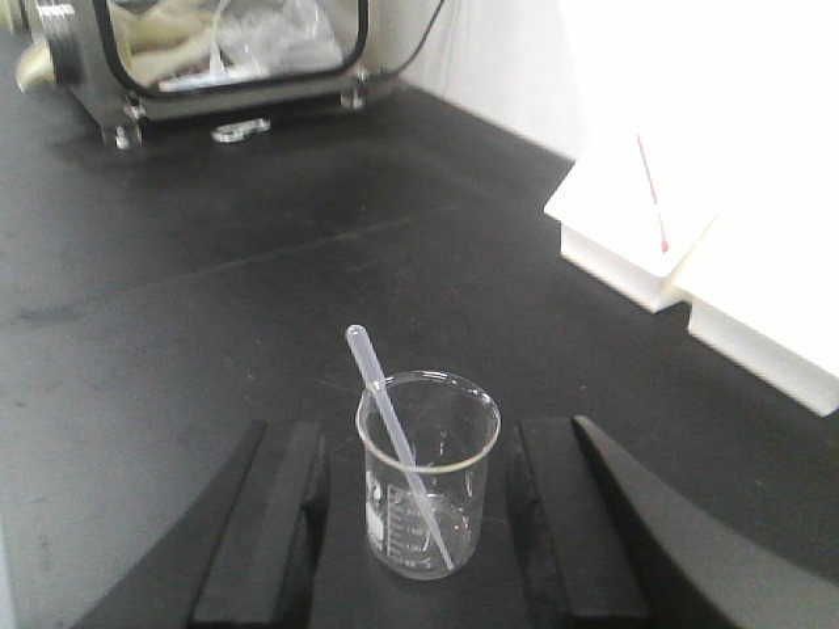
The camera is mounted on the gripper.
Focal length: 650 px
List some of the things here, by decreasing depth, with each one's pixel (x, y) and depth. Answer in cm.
- clear plastic bag: [275, 37]; 103.9 cm
- metal toaster oven: [129, 63]; 90.2 cm
- white box: [662, 201]; 72.0 cm
- clear glass cup: [487, 410]; 36.4 cm
- translucent plastic straw: [358, 341]; 35.7 cm

